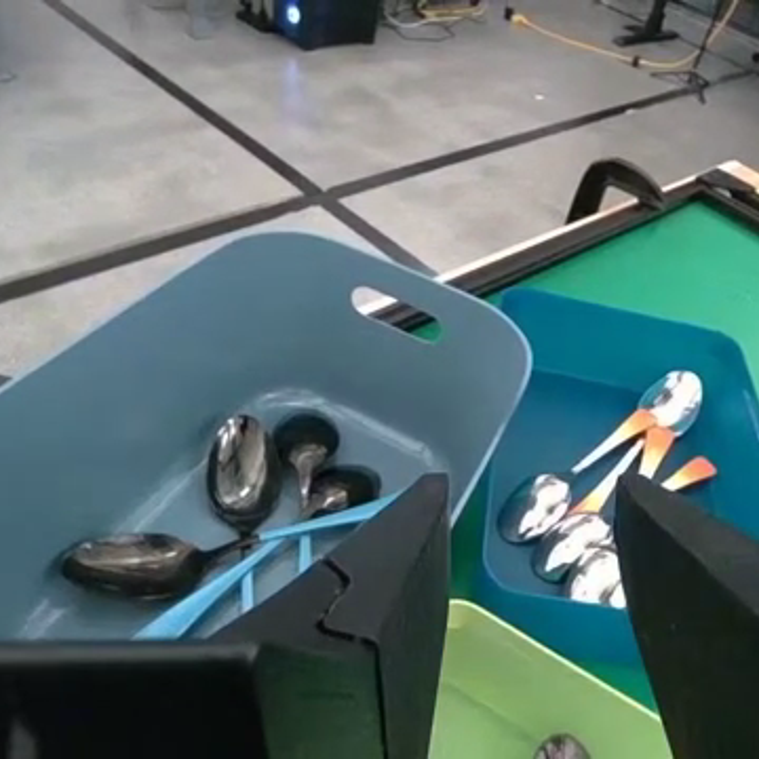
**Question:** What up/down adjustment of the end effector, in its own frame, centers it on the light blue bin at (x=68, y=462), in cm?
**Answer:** down by 8.4

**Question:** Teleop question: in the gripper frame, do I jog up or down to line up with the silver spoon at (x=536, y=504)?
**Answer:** down

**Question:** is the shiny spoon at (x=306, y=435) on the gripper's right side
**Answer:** No.

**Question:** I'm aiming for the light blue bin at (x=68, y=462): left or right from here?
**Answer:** left

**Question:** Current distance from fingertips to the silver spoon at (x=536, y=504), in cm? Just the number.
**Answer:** 32.9

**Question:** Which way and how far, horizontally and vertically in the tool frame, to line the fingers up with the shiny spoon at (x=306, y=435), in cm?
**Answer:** left by 11.1 / down by 11.5

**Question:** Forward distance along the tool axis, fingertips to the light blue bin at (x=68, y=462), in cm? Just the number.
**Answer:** 18.4

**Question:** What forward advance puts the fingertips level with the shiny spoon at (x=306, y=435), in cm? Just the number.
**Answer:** 28.3

